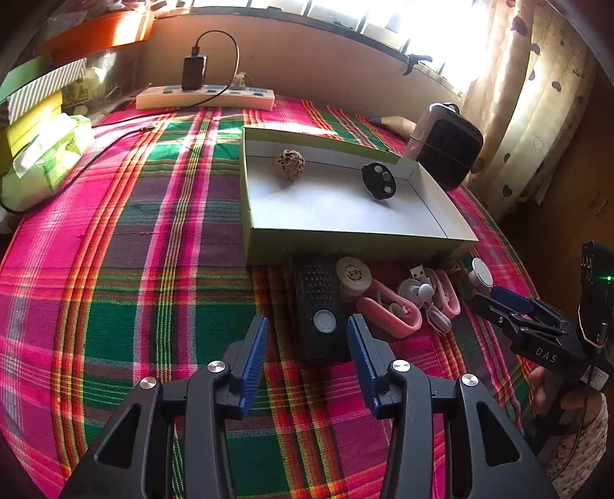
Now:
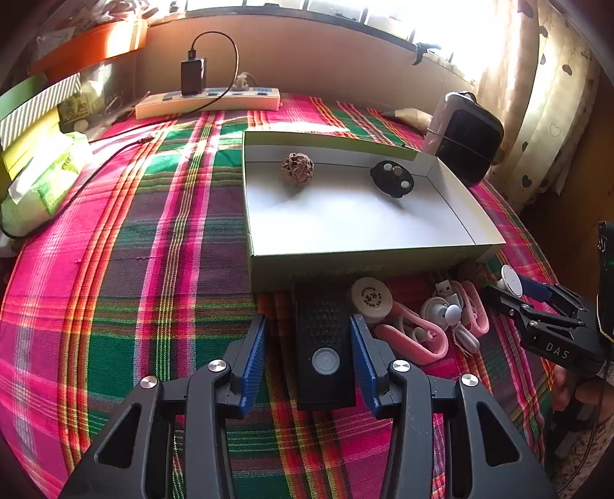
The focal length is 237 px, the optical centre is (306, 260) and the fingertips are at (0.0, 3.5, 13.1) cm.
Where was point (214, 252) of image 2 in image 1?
[214, 231]
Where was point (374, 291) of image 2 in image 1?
[355, 269]
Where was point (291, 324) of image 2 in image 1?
[283, 294]
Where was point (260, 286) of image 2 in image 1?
[256, 258]
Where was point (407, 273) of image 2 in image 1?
[386, 260]
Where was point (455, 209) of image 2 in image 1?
[432, 208]
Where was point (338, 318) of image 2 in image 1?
[331, 286]
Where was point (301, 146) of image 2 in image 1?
[294, 144]
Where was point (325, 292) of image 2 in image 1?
[319, 262]
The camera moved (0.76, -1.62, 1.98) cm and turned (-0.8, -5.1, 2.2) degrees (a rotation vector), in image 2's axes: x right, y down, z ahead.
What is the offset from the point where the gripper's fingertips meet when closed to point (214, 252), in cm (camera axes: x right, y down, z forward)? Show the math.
Same point in image 1: (214, 231)
Lens distortion: small
Without the rotation = (214, 231) rotated by (0.8, 5.1, -2.2) degrees = (236, 232)
Disparity in x = 236 - 214 = 22 px
Pixels from centre = 236 - 306 = -70 px
Depth = (focal length * move right - pixels from centre * move ahead) / disparity = (237 * 0.76 - (-70) * 1.98) / 22 = (180.12 - (-138.6)) / 22 = 318.72 / 22 = 14.5 cm
Right of the camera: about -6.0 cm
Down from the camera: about -0.5 cm
Offset = (right, down, depth) - fingertips = (-6.0, -0.5, 14.5) - (0.0, 3.5, 13.1) = (-6.0, -4.0, 1.4) cm
Between the fingers? no
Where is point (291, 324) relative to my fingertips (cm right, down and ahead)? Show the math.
Same point in image 1: (283, 294)
Lens distortion: small
Without the rotation = (283, 294) rotated by (0.8, 5.1, -2.2) degrees = (305, 291)
Disparity in y = 291 - 324 = -33 px
Pixels from centre = 291 - 260 = 31 px
Depth = (focal length * move down - pixels from centre * move ahead) / disparity = (237 * (-1.62) - 31 * 1.98) / (-33) = (-383.94 - 61.38) / (-33) = -445.32 / (-33) = 13.5 cm
Right of the camera = (x - centre x) * depth / focal length = (291 - 306) * 13.5 / 237 = -0.9 cm
Down from the camera = (y - centre y) * depth / focal length = (324 - 260) * 13.5 / 237 = 3.6 cm
Offset = (right, down, depth) - fingertips = (-0.9, 3.6, 13.5) - (0.0, 3.5, 13.1) = (-0.9, 0.1, 0.4) cm
Between the fingers? yes
